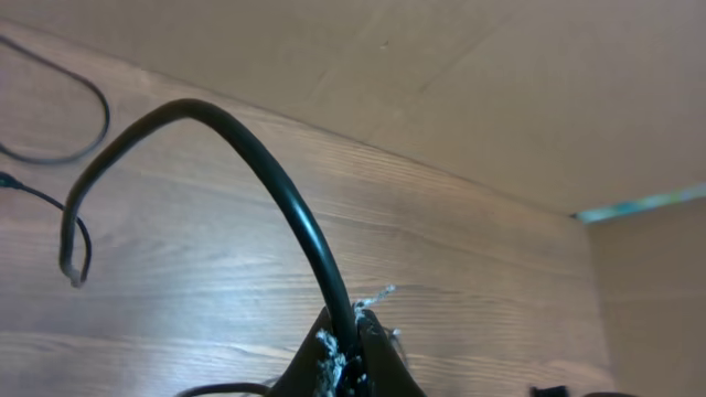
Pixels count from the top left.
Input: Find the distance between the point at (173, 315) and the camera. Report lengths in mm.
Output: 461
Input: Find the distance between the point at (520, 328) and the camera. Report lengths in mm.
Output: 765
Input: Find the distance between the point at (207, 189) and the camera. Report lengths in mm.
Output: 532
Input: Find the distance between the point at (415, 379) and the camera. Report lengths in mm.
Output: 605
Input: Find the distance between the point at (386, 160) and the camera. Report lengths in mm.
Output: 726
